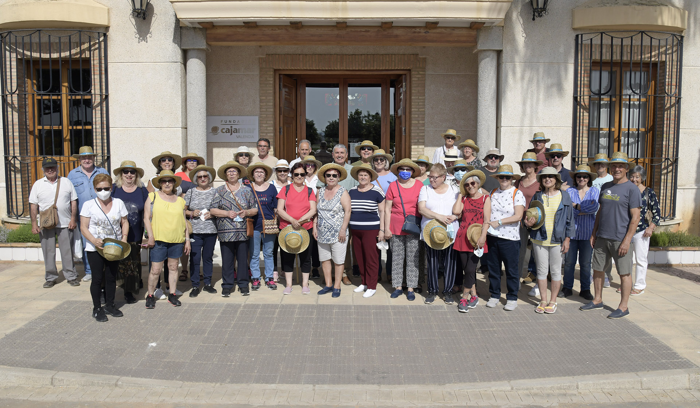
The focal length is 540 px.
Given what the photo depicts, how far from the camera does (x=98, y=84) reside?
9.92 meters

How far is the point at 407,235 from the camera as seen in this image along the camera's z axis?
6824 mm

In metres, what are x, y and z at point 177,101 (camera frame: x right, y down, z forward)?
(-3.13, -1.86, 9.72)

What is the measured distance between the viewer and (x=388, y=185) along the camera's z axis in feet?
24.3

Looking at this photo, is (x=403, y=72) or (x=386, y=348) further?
(x=403, y=72)

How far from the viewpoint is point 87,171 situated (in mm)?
7652

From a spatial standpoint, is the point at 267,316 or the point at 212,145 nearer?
the point at 267,316

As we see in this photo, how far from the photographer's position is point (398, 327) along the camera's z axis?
5.77 m

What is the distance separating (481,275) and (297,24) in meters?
5.26

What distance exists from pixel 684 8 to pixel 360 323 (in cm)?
882

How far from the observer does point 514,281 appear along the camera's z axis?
629cm

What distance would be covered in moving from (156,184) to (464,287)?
3.93 meters

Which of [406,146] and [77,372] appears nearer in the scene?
[77,372]

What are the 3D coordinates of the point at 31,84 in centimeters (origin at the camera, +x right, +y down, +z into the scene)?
(-591, -223, 996)

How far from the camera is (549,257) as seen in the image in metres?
6.29

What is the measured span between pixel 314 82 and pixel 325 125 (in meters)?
0.94

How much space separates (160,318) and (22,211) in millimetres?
6002

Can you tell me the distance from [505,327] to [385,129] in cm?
651

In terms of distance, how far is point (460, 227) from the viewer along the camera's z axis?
6395mm

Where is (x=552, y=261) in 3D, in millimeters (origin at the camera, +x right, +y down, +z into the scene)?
(2362, 677, 6273)

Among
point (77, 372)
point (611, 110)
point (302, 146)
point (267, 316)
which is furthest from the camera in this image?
point (611, 110)

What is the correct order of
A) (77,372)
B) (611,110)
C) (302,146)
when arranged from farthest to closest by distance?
(611,110) → (302,146) → (77,372)

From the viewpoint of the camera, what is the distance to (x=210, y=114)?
10703 mm
